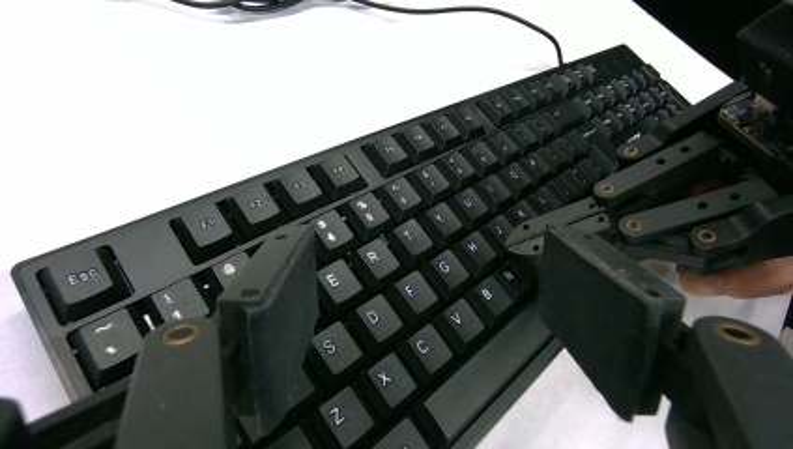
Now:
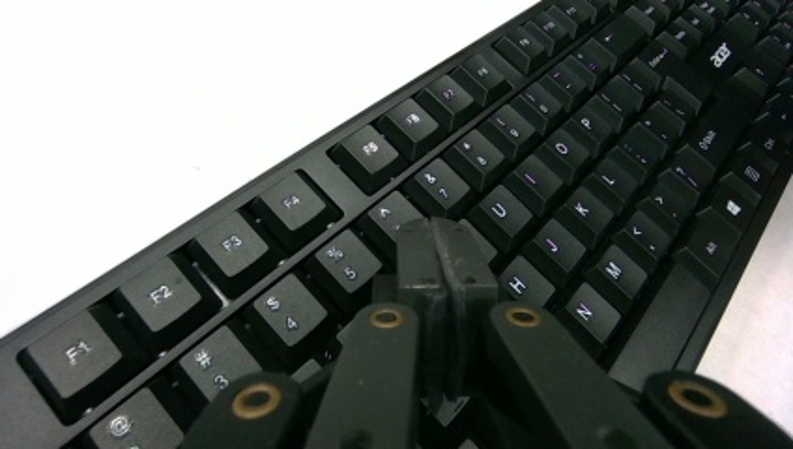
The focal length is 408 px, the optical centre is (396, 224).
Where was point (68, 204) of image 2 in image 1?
[183, 151]
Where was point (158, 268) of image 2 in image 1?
[255, 190]
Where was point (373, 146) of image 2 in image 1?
[391, 149]
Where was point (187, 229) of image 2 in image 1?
[273, 173]
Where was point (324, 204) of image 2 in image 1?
[358, 175]
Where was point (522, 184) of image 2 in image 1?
[484, 190]
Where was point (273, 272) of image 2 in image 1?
[322, 208]
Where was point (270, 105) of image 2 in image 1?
[320, 116]
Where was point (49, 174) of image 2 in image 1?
[173, 131]
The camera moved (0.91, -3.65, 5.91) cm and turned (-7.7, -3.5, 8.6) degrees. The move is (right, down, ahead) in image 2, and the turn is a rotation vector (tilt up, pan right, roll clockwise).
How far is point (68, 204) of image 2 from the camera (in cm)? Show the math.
In image 1: (183, 151)
Lens distortion: small
Corrected for the turn = (183, 151) rotated by (7.7, 3.5, -8.6) degrees = (196, 127)
Parallax in x = 196 - 68 = 128 px
Pixels from centre = 196 - 396 = -200 px
Depth = (focal length × move right - pixels from centre × move ahead) / parallax = (408 × 0.91 - (-200) × 5.91) / 128 = (371.28 - (-1182)) / 128 = 1553.28 / 128 = 12.1 cm
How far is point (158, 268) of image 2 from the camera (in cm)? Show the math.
In image 1: (255, 190)
Lens distortion: small
Corrected for the turn = (255, 190) rotated by (7.7, 3.5, -8.6) degrees = (273, 155)
Parallax in x = 273 - 158 = 115 px
Pixels from centre = 273 - 396 = -123 px
Depth = (focal length × move right - pixels from centre × move ahead) / parallax = (408 × 0.91 - (-123) × 5.91) / 115 = (371.28 - (-726.93)) / 115 = 1098.21 / 115 = 9.5 cm
